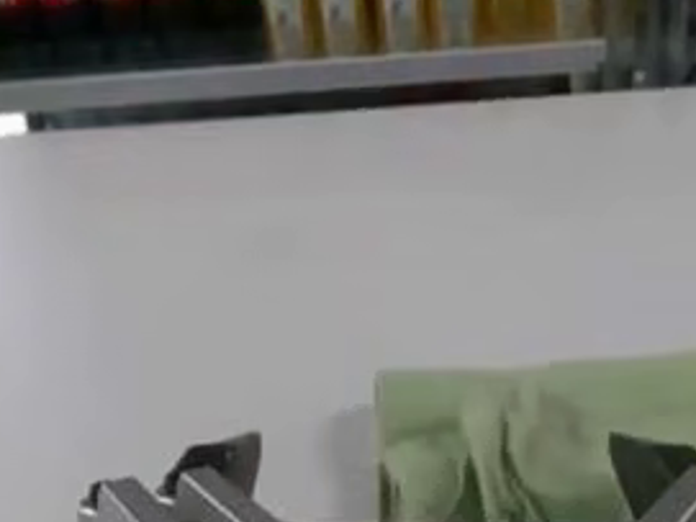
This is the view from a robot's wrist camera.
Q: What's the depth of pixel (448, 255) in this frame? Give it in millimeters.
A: around 416 millimeters
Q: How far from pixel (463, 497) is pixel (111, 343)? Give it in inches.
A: around 7.2 inches
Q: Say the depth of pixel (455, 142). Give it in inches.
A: around 21.6 inches
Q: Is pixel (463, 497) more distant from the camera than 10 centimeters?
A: yes
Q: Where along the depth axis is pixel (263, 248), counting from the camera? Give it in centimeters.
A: around 44.1 centimeters
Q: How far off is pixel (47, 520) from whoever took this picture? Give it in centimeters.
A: around 28.1 centimeters
